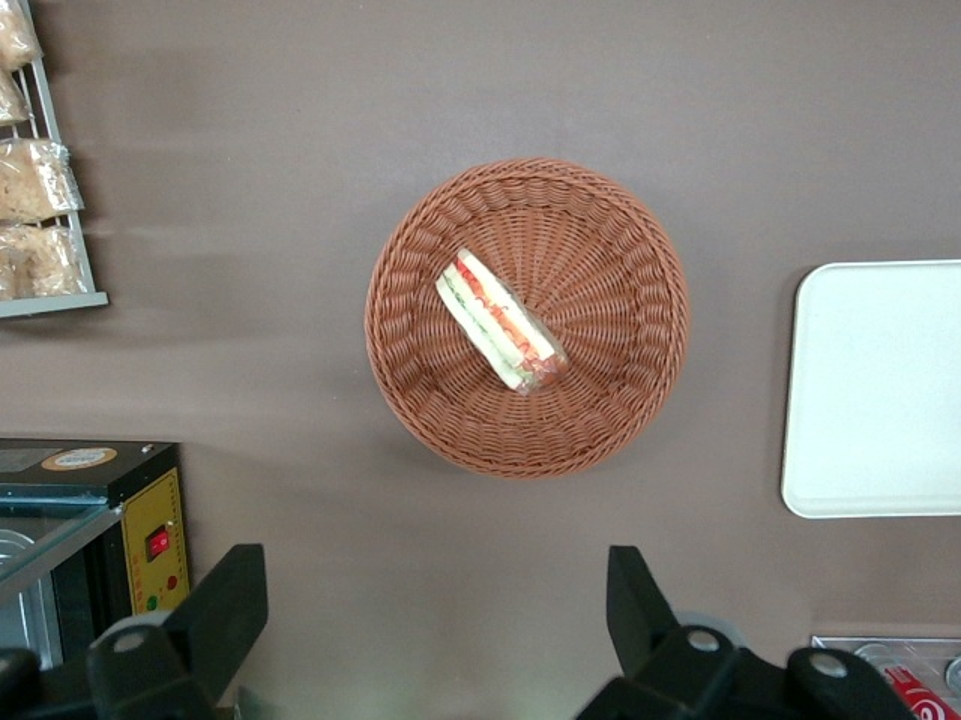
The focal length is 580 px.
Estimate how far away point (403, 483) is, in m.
0.622
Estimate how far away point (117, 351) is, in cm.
60.0
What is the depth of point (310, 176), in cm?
56.0
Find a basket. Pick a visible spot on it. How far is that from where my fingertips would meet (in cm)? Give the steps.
Where the fingertips would meet: at (441, 554), depth ≈ 16.3 cm
Basket: at (559, 231), depth ≈ 55.2 cm
Forward = object depth - fingertip depth = 55.2 - 16.3 = 38.9 cm
Right of the fingertips ≈ 8.3 cm
Down from the fingertips ≈ -18.1 cm
Straight-line distance = √(forward² + right² + down²) = √(38.9² + 8.3² + (-18.1)²) = 43.7 cm
